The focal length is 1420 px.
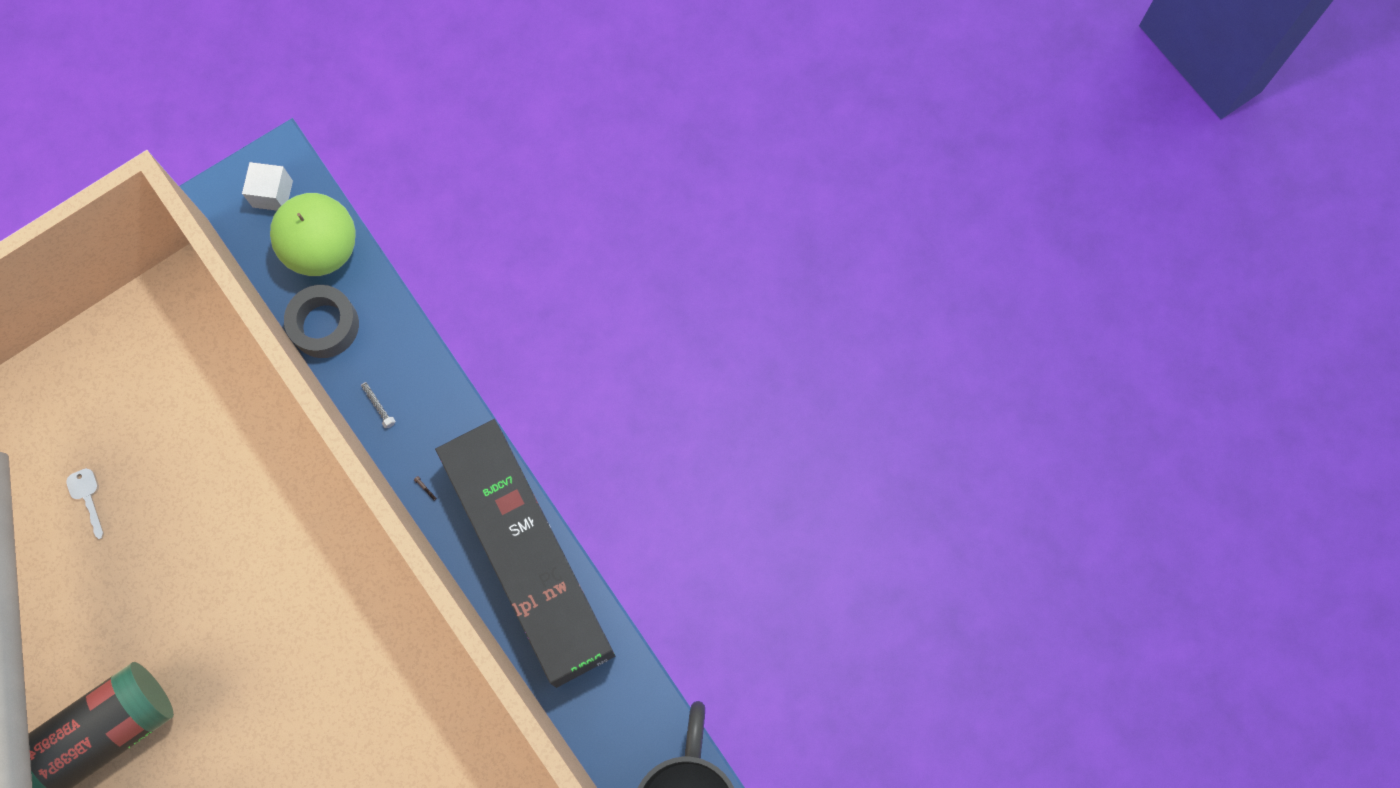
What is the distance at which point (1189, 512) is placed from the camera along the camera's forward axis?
1854mm

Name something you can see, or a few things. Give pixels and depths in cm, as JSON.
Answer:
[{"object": "mug", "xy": [688, 771], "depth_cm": 96.2}, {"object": "key", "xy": [86, 493], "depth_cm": 101.5}]

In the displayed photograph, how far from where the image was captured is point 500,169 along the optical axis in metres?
1.993

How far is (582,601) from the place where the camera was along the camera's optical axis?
95.5cm

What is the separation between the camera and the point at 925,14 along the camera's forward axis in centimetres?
205.4

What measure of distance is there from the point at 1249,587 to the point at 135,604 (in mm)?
1382

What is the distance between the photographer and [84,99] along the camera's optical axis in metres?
2.027

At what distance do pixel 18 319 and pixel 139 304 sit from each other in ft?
0.272

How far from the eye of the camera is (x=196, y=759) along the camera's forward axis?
96.8 centimetres

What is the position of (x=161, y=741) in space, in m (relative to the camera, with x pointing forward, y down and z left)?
(0.971, 0.237, 0.367)

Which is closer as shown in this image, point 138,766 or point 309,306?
point 138,766

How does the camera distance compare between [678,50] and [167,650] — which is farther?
[678,50]

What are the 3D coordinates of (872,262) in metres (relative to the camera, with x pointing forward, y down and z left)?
(1.951, -0.180, -0.236)

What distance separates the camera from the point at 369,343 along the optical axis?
105.1 centimetres

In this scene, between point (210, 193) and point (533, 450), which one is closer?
point (210, 193)

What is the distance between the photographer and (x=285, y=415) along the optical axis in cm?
103.3

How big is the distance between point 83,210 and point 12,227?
1158mm

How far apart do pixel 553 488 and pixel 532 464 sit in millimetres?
43
